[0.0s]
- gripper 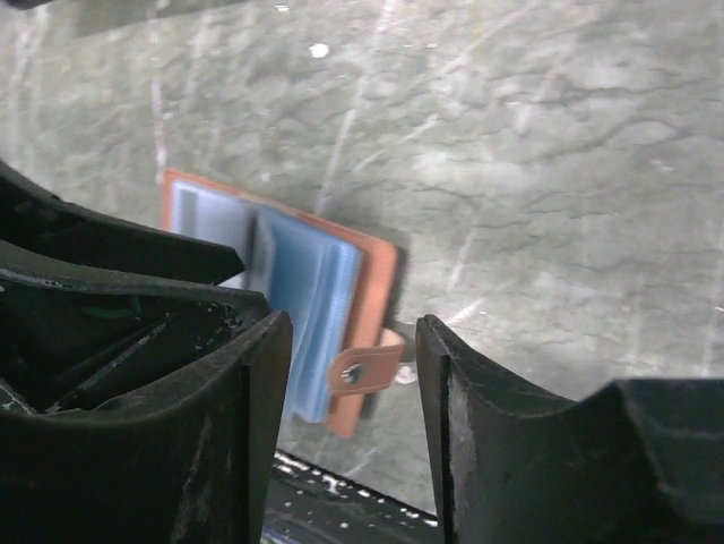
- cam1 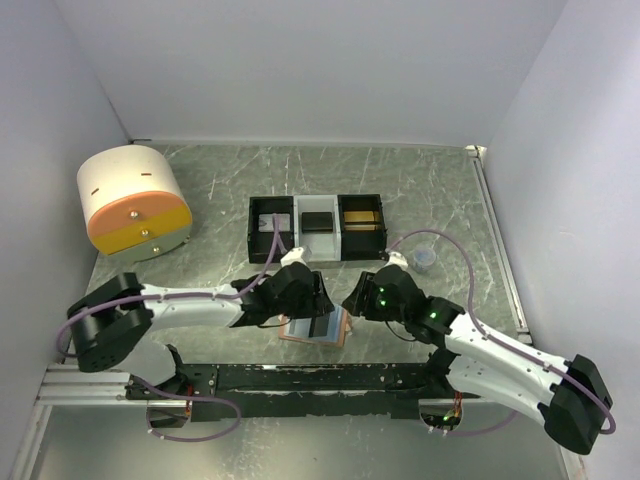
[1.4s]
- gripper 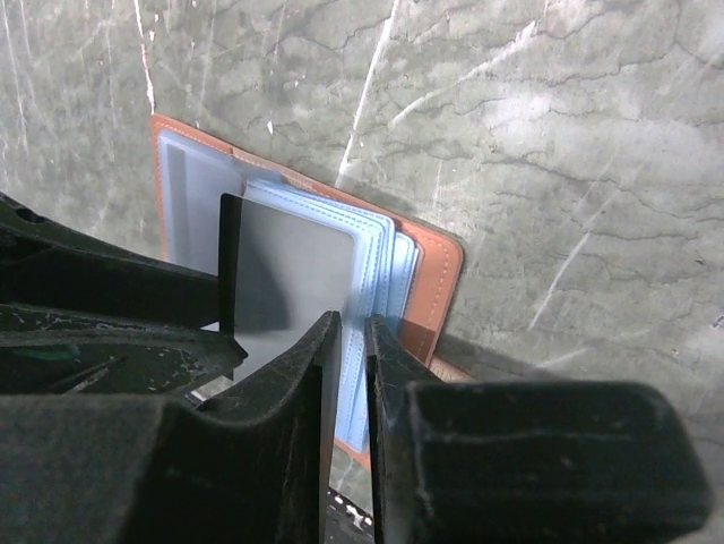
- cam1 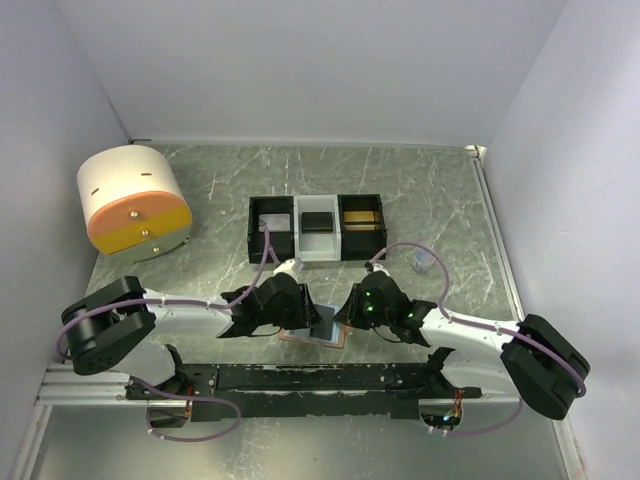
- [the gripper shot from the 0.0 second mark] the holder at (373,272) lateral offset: 4 mm to the right
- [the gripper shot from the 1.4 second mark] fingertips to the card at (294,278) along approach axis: 16 mm
